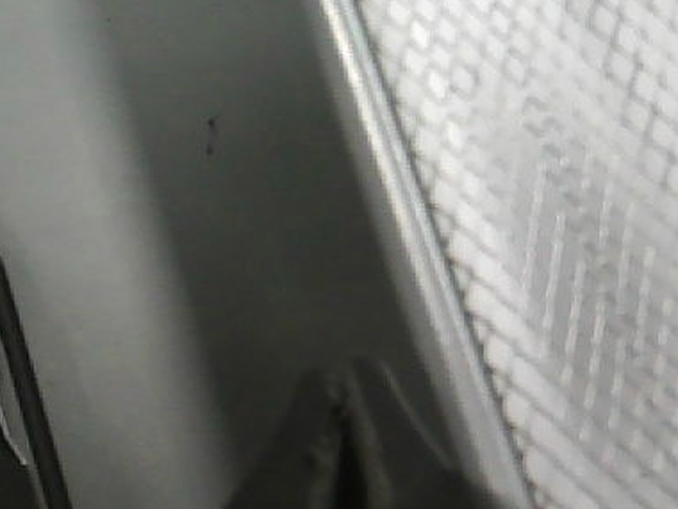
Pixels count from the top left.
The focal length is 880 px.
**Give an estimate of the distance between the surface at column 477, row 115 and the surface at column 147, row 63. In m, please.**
Approx. 0.801 meters.

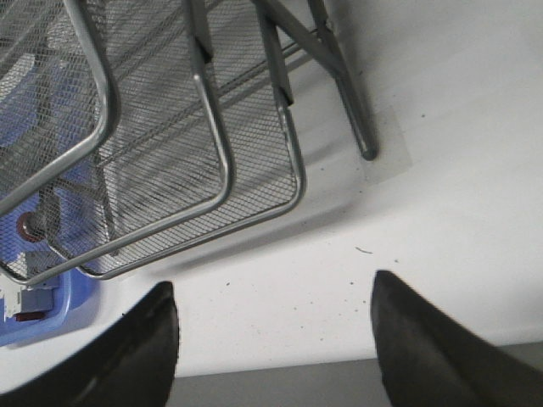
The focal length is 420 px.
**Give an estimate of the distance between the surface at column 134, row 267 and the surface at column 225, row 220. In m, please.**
Approx. 0.099 meters.

